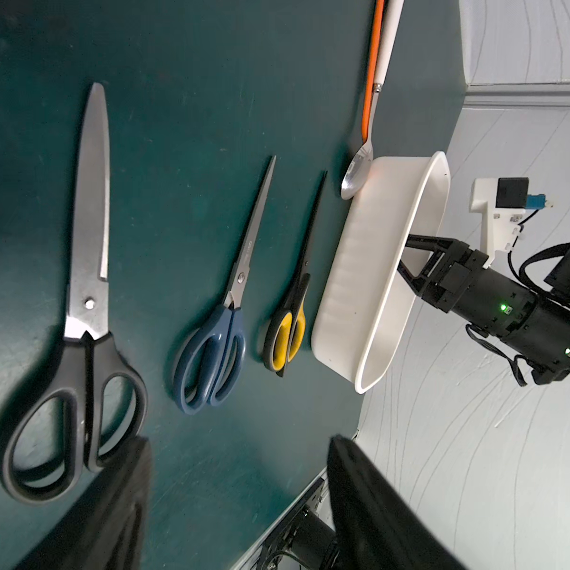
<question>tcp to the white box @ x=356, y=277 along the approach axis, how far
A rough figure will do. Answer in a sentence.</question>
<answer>The fingertips would draw even with the white box after a forward move of 220 mm.</answer>
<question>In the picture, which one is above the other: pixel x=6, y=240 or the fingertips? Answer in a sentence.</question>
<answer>Pixel x=6, y=240 appears above the fingertips in the picture.</answer>
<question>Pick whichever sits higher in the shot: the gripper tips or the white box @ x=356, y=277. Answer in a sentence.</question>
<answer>The white box @ x=356, y=277 is higher in the shot.</answer>
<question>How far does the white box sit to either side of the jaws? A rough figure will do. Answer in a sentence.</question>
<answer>Lining my fingers up with the white box takes a sideways move of 114 mm right.</answer>
